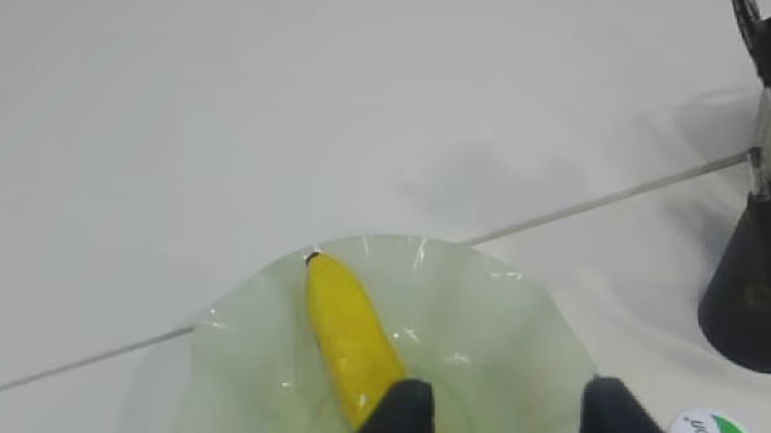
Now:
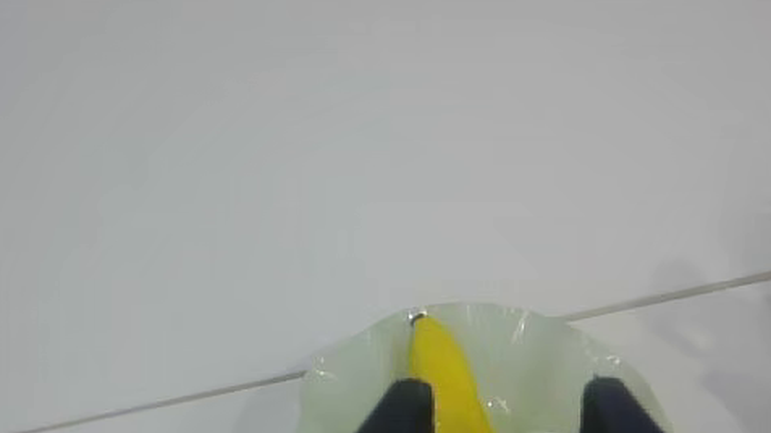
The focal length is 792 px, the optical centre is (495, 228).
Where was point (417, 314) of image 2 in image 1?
[312, 252]
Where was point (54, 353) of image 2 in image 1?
out of view
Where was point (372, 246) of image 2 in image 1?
[263, 190]
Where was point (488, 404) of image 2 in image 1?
[395, 335]
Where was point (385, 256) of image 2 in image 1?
[278, 199]
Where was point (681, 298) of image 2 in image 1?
[579, 211]
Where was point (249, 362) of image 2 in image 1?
[143, 321]
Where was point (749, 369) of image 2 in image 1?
[647, 271]
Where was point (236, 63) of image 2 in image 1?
[97, 11]
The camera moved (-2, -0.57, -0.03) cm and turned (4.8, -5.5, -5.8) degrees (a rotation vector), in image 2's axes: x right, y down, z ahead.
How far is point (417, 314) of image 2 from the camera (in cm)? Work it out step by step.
In image 1: (312, 252)
Lens distortion: small
Corrected for the turn = (312, 252) rotated by (-4.8, 5.5, 5.8) degrees = (385, 303)
Disparity in x = 385 − 417 = -32 px
Pixels from centre = 385 − 495 = -110 px
Depth = (focal length × move right − pixels from centre × move ahead) / disparity = (792 × (-2) − (-110) × (-0.03)) / (-32) = (-1584 − 3.3) / (-32) = -1587.3 / (-32) = 49.6 cm
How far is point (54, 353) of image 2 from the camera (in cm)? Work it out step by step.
In image 1: out of view, so can't triangulate
Estimated depth ≈ 49.5 cm
